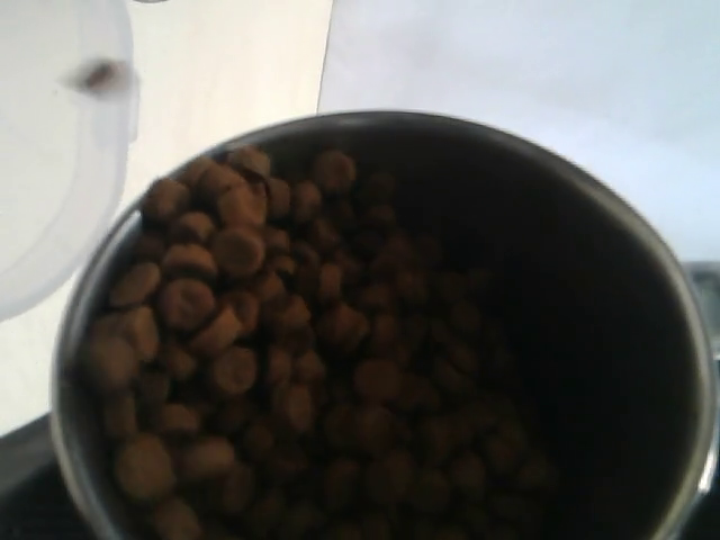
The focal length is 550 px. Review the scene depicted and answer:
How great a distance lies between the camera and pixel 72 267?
1.177ft

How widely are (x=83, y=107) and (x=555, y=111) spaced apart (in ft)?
1.22

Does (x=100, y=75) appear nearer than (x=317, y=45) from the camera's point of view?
Yes

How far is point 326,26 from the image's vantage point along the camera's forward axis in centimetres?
55.5

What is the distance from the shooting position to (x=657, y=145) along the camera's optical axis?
46.4 cm

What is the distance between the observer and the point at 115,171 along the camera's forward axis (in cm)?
37.3

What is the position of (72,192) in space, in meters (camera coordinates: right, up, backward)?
(-0.176, 0.033, -0.343)

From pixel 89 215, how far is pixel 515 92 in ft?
1.19

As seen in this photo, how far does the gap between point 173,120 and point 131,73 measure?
0.06m

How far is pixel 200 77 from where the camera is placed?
434mm

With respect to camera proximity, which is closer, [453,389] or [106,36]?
[453,389]

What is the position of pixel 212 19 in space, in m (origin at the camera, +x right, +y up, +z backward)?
(-0.113, 0.175, -0.430)

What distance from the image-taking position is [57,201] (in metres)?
0.34

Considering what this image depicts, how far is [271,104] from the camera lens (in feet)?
1.80

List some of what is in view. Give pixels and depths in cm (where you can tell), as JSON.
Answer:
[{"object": "tilted mug", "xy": [608, 336]}, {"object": "blurred container", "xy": [57, 170], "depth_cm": 32.9}]

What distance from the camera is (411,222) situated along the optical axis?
12.5 cm

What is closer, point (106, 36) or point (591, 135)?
point (106, 36)

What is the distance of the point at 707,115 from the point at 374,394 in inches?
18.37
